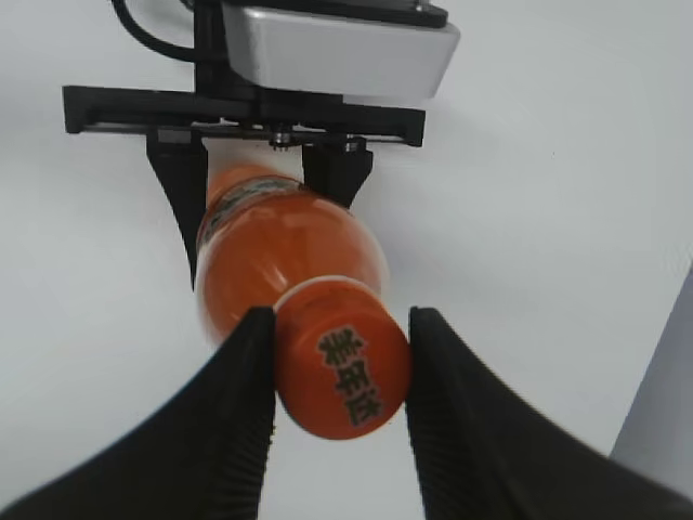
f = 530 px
**Question:** What is the distance that the fingertips are from the bottle at pixel [283, 255] (metres)? A rough figure will do. Leave out the unit.
**Answer:** 0.03

